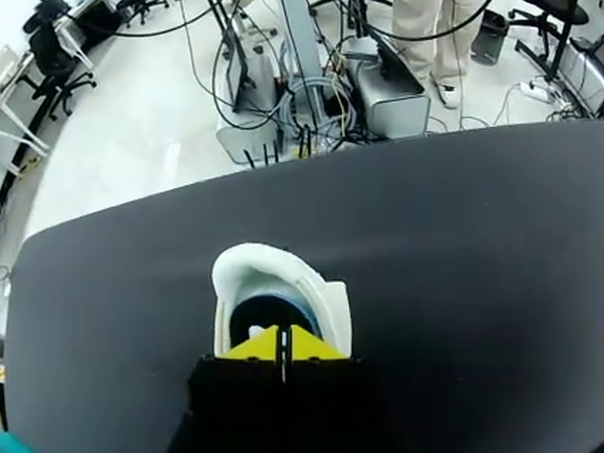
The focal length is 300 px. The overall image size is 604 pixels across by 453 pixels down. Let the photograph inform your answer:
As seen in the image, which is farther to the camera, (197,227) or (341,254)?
(197,227)

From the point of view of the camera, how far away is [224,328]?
7.24 inches

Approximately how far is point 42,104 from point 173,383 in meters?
3.85

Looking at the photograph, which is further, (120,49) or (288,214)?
(120,49)

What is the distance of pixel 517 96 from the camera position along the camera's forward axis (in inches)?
46.87

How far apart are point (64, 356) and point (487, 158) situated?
0.57 meters

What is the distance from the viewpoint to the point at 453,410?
19.1 cm

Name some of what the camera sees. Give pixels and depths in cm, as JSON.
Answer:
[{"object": "white trainer", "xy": [281, 278], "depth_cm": 17.3}]

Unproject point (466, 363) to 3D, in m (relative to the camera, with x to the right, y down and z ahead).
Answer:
(0.139, 0.116, 0.206)

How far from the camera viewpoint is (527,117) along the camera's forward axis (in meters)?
1.13

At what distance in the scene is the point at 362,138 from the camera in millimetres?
1070

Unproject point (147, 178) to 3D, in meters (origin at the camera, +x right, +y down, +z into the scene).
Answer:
(-0.824, -0.254, 1.440)

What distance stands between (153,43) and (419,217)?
10.259ft

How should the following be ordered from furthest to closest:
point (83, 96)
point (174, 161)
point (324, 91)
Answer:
point (83, 96)
point (174, 161)
point (324, 91)

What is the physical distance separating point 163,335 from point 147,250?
105mm

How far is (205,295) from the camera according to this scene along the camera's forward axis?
0.917ft

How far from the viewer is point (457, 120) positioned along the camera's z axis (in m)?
1.20

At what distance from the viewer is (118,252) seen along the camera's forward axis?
12.82 inches
